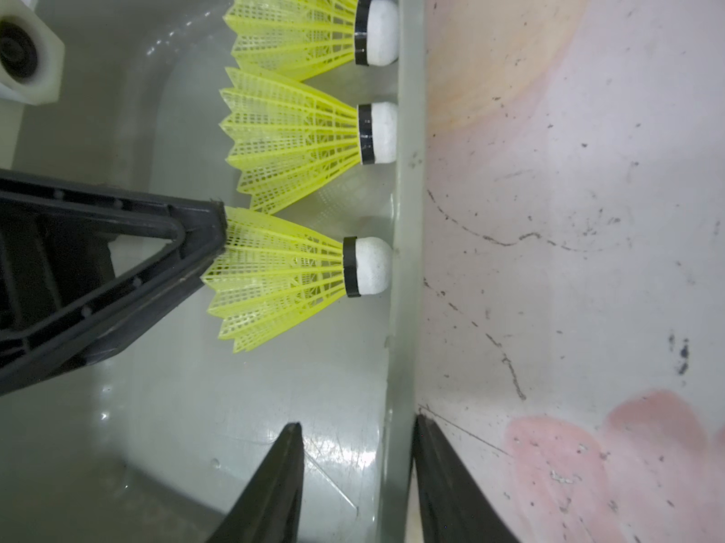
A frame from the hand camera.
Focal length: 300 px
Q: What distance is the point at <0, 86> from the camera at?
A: 114 millimeters
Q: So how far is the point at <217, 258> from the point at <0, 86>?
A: 102 millimeters
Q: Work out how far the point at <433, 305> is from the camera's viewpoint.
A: 150 millimeters
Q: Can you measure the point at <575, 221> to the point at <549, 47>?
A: 75 millimeters
